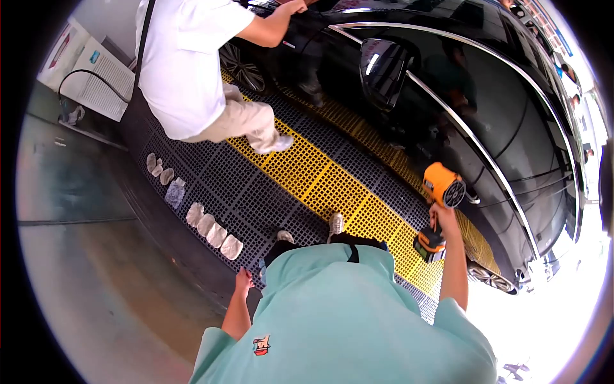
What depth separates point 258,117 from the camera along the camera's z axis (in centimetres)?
90.7

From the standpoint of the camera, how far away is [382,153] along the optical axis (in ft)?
4.827

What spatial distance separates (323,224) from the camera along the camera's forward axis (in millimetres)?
1542

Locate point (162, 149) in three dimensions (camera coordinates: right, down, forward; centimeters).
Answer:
(-151.1, -38.4, 144.7)

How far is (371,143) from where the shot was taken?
4.884 ft

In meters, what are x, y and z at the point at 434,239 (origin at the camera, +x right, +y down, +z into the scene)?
(0.363, 0.157, 0.514)

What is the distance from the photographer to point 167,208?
145.6cm

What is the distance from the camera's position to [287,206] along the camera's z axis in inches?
59.32

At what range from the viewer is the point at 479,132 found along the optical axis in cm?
94.3

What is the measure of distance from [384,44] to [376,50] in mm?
83

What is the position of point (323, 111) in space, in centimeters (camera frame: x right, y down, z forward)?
(5.2, -60.5, 144.9)

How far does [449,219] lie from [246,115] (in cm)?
90.5

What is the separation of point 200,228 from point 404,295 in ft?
5.222

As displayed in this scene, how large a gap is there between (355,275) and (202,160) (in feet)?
5.220

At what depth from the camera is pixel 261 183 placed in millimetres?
1497

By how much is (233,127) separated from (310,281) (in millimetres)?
742

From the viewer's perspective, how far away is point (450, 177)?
1.389 ft

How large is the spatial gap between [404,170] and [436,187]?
3.453ft

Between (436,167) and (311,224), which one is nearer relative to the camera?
(436,167)
